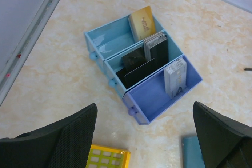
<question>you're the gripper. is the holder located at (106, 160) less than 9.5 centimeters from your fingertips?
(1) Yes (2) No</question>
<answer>2</answer>
